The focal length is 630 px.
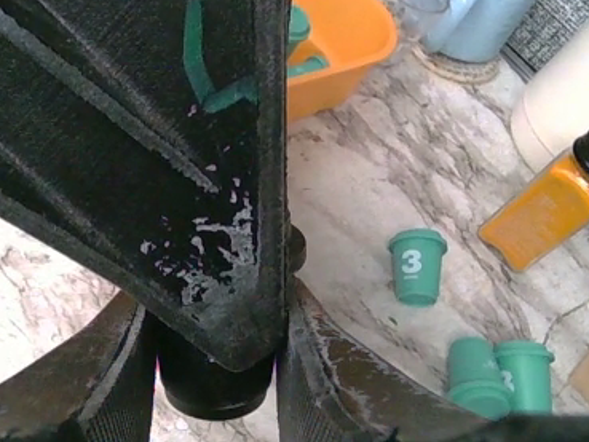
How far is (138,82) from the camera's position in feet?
0.295

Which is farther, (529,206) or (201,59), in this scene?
(529,206)

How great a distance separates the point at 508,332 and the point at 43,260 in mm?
297

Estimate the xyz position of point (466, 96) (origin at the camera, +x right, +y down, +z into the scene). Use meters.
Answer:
(0.148, -0.108, 0.560)

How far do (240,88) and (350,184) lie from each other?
0.361m

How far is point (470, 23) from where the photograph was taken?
533 mm

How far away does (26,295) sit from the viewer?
31.7 centimetres

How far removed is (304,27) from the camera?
0.456 m

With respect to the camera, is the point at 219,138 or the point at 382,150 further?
the point at 382,150

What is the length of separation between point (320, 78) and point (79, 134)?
0.322 meters

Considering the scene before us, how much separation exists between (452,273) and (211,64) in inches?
14.63

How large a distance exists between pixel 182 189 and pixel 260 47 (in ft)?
0.083

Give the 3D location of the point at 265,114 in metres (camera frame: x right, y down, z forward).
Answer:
(-0.004, -0.016, 0.093)

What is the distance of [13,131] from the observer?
9.0cm

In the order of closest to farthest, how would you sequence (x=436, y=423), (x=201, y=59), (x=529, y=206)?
1. (x=436, y=423)
2. (x=201, y=59)
3. (x=529, y=206)

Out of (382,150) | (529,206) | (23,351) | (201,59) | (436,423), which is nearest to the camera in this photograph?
(436,423)

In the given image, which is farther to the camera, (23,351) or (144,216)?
(23,351)

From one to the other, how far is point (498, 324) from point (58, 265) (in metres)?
0.283

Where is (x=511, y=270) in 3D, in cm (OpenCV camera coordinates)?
(15.2, 3.5, 46.0)

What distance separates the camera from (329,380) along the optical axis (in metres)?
0.087

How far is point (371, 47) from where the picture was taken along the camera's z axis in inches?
18.50

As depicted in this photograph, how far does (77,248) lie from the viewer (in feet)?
0.319

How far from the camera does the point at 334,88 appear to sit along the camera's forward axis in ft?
1.440
